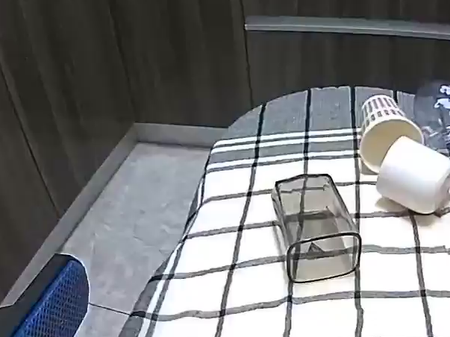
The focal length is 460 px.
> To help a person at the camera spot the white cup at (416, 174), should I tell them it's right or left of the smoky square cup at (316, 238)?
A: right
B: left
A
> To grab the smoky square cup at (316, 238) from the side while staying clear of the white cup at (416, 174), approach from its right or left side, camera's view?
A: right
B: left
B
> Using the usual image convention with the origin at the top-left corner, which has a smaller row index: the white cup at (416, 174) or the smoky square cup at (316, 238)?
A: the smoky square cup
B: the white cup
B
